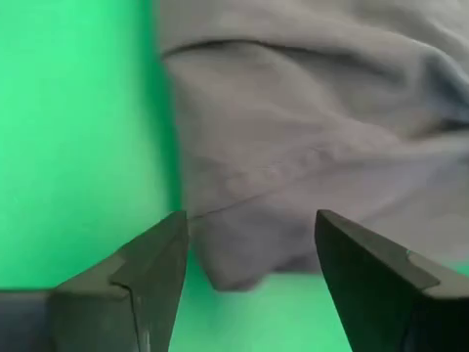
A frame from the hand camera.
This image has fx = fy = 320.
What translation of the gripper, in its own frame, lands the fingertips on the grey cloth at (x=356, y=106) (centimetres)?
4.4 cm right, 3.7 cm up and 3.3 cm forward, gripper frame.

